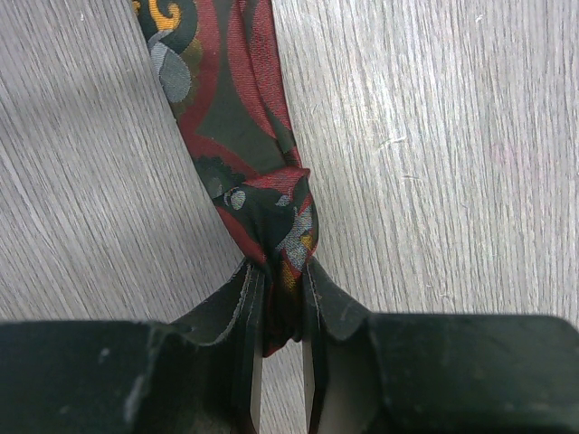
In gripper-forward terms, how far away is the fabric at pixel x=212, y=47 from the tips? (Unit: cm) The fabric at pixel x=212, y=47 is 3.9 centimetres ahead.
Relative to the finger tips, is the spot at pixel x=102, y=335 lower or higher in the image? In the image, the spot at pixel x=102, y=335 appears lower than the finger tips.
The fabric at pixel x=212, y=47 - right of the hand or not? No
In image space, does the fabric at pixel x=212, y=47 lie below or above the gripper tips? The fabric at pixel x=212, y=47 appears above the gripper tips in the image.
